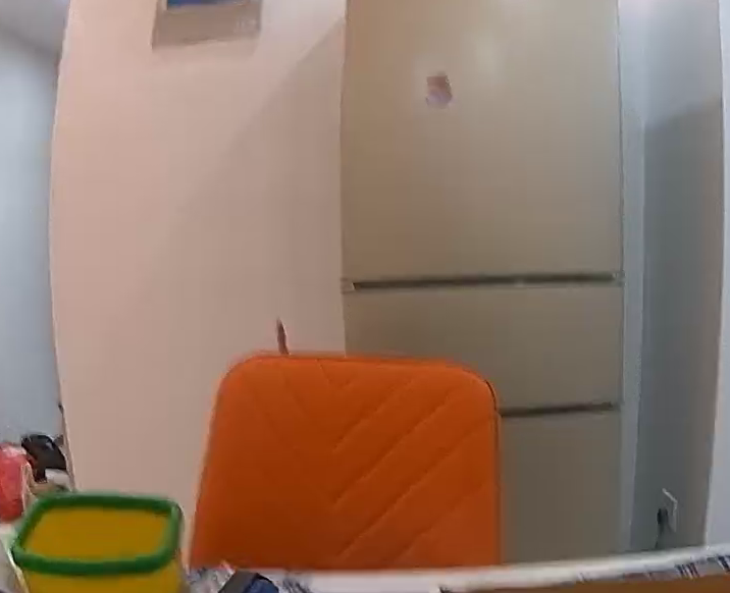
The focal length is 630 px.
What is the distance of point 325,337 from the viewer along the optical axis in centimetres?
162.5

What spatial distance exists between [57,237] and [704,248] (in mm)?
1698

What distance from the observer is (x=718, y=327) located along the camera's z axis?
45.98 inches

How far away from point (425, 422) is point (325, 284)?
3.473ft

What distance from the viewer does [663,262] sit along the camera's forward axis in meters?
1.456

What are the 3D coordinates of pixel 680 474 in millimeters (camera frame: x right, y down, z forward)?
(752, 423, 1326)

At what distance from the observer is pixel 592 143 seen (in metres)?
1.078

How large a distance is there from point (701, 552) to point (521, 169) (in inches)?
30.17

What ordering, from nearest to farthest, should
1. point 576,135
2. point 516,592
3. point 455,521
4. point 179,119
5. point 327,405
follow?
point 516,592 < point 455,521 < point 327,405 < point 576,135 < point 179,119

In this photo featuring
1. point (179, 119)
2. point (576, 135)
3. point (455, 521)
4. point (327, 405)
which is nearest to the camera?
point (455, 521)

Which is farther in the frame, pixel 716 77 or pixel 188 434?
pixel 188 434

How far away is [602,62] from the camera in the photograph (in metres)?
1.071

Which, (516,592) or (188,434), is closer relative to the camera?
(516,592)

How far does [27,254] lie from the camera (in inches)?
120.76

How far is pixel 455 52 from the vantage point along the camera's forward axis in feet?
3.556

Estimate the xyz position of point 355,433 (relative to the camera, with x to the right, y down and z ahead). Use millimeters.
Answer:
(-12, 136, 620)

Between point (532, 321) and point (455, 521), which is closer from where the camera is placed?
point (455, 521)

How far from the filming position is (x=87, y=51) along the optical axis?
5.373 ft

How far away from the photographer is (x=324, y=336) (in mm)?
1626

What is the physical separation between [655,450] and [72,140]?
1.854 m

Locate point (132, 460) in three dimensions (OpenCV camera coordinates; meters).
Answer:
(-0.694, 0.432, 1.689)

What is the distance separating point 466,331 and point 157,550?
2.585 ft

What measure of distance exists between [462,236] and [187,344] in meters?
0.887
